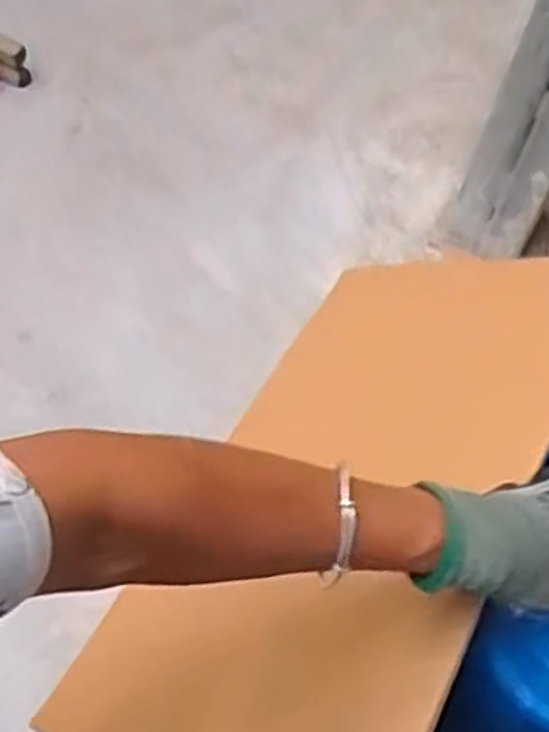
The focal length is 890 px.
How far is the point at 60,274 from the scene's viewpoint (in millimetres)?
1247

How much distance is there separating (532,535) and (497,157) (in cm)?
81.3

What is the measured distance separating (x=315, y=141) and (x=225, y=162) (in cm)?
14.0

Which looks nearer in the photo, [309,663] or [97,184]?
[309,663]

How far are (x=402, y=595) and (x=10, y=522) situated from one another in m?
0.30

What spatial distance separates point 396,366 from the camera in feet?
2.55

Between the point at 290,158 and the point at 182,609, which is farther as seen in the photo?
the point at 290,158

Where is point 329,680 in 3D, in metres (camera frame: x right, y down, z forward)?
(0.032, 0.184, 0.517)

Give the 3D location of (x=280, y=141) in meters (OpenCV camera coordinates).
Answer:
(0.007, -0.341, 1.404)

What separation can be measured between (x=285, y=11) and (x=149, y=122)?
0.36m

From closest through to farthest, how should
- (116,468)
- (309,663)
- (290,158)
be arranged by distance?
(116,468) < (309,663) < (290,158)

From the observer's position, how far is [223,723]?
20.70 inches

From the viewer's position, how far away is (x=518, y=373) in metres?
0.74

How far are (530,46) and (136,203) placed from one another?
57.2cm

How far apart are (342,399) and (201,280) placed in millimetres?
514

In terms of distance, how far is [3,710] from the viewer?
2.829ft

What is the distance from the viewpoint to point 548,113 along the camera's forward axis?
1114 mm

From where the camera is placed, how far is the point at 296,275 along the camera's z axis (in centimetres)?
124.1

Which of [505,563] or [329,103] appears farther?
[329,103]

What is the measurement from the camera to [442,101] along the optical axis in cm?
157.6

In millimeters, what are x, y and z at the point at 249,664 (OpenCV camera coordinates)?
(-16, 186, 545)

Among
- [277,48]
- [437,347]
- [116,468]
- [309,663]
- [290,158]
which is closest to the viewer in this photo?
[116,468]

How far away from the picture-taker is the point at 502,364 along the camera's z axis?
29.30 inches
